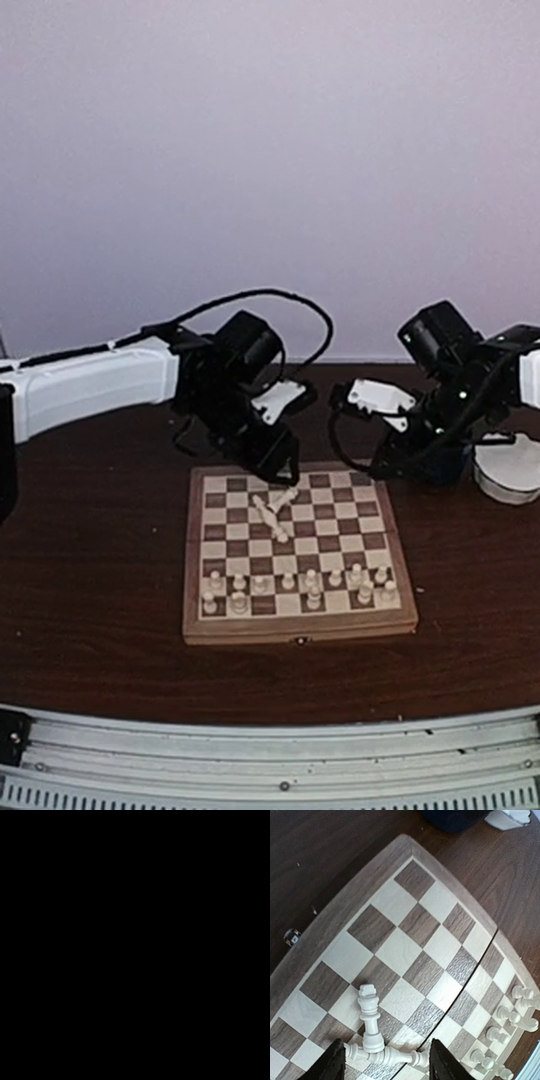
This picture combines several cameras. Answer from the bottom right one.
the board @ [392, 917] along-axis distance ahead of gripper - 3.6 in
